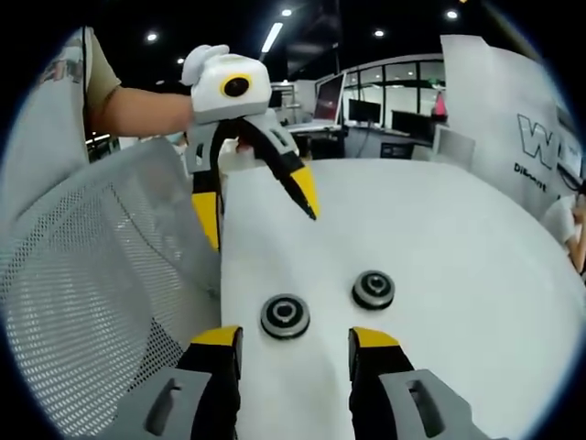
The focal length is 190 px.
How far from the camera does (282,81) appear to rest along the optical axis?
361.1cm

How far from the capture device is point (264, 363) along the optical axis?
131 mm

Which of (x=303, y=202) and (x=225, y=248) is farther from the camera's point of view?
(x=225, y=248)

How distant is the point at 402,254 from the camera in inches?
9.22

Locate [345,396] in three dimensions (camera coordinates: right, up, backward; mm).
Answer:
(38, -124, -104)

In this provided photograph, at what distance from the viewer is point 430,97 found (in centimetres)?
203.0

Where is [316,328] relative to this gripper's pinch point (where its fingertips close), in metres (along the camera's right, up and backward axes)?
(0.015, -0.024, -0.033)

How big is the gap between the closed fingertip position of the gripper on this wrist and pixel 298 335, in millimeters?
31

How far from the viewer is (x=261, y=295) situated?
191mm

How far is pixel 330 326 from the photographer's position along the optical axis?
15.9 cm

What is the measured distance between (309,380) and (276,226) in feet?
0.72

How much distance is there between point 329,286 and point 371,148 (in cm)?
215.2

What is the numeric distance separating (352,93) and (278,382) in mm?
4982

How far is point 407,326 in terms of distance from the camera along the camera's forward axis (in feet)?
0.49

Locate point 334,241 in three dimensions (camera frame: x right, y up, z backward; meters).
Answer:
(0.054, -0.012, -0.262)

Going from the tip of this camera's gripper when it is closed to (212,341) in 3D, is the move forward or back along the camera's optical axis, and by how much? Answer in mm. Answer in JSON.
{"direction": "back", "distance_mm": 42}

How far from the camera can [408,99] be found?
8.020 feet

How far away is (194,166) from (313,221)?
199 mm

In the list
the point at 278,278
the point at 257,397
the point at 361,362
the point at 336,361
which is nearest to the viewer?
the point at 361,362

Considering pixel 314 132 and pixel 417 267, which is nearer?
pixel 417 267

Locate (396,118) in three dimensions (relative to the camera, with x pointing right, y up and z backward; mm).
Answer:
(1750, 1983, -2620)

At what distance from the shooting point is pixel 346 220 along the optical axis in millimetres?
306

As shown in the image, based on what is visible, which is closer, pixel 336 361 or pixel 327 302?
pixel 336 361

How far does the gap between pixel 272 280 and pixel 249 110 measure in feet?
0.59

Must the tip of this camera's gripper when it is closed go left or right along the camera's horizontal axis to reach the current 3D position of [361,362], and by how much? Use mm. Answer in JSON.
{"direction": "right", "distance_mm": 25}

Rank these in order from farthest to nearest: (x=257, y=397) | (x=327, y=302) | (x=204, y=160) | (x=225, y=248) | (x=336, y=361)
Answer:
1. (x=225, y=248)
2. (x=327, y=302)
3. (x=204, y=160)
4. (x=336, y=361)
5. (x=257, y=397)

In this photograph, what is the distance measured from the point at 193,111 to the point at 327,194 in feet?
0.98
